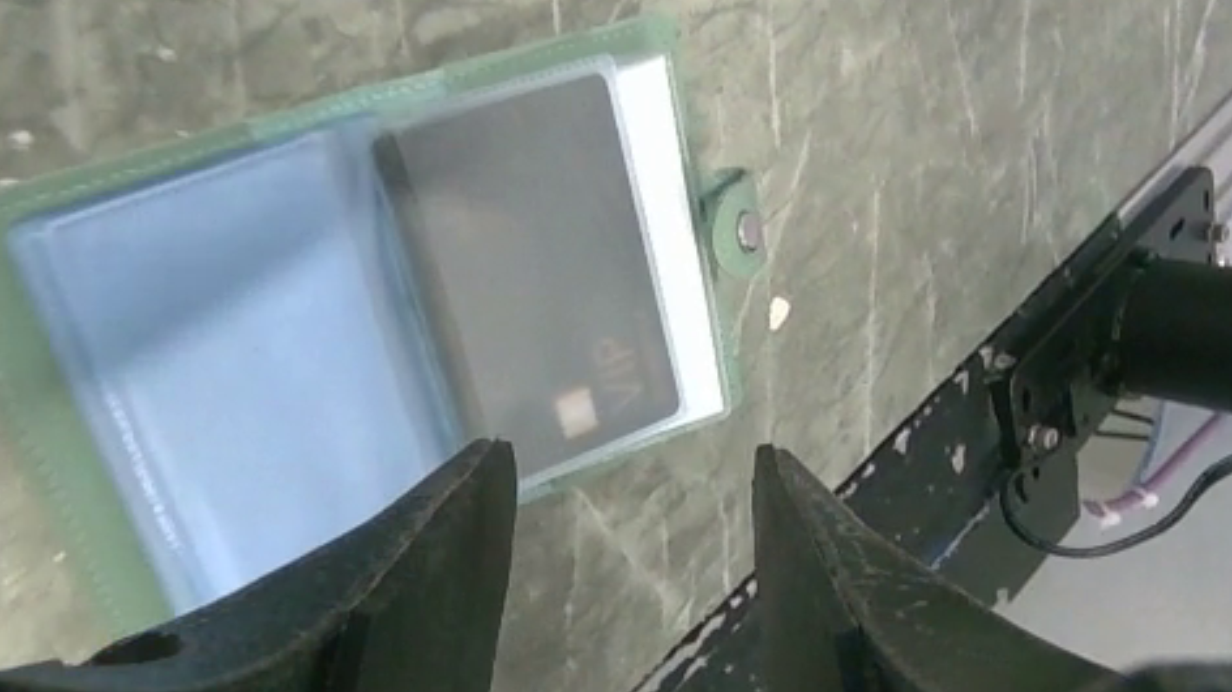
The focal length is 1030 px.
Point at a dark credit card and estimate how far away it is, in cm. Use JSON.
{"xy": [510, 194], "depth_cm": 22.5}
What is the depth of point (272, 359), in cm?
20.3
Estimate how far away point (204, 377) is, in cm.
19.6
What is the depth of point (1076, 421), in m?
0.441
